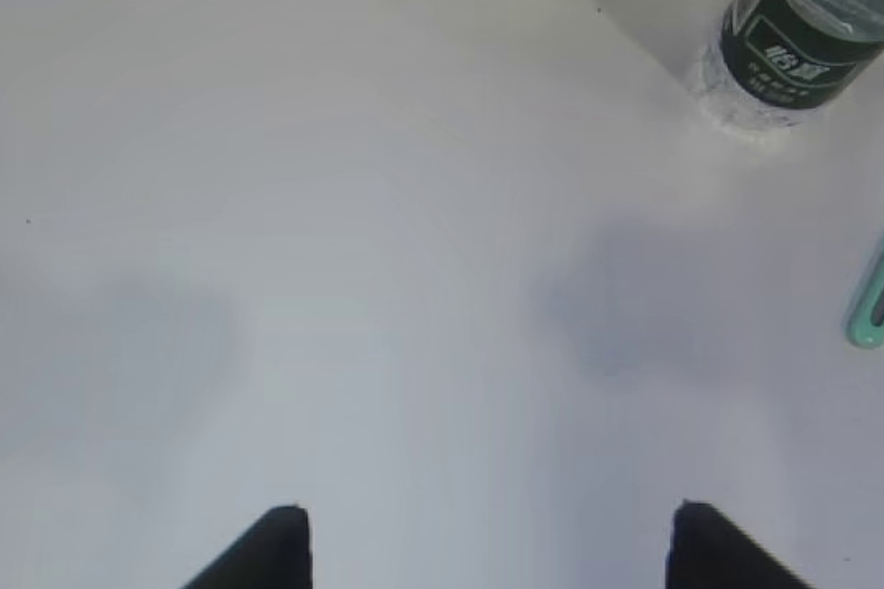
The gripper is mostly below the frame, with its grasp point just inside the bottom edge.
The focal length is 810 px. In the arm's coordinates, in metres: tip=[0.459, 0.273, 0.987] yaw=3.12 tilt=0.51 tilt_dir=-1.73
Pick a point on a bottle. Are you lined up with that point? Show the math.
Bottle: pixel (790, 46)
Where the gripper would land: (443, 500)
Error right in the image ≈ 0.123 m
Error up in the image ≈ 0.168 m
Image right, in the arm's axes = (cos(yaw), sin(yaw)) = (cos(3.12), sin(3.12)) = (-1.000, 0.022)
Image up, in the arm's axes = (-sin(yaw), cos(yaw)) = (-0.022, -1.000)
Move = error right · image right + error up · image up = 0.123 · (-1.000, 0.022) + 0.168 · (-0.022, -1.000) = (-0.127, -0.165) m
Goal = tip + move = (0.459, 0.273) + (-0.127, -0.165) = (0.332, 0.108) m
Distance to move = √((-0.127)² + (-0.165)²) = 0.208 m
Lined up (within 0.02 m)? 0.208 ≥ 0.02, so no
